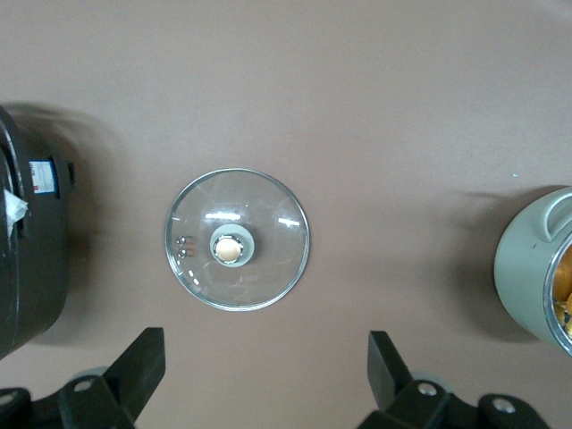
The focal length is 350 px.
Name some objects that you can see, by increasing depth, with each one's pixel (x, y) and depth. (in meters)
1. light green pot: [530, 250], 0.463 m
2. black trash bin: [34, 256], 0.469 m
3. glass pot lid: [238, 239], 0.523 m

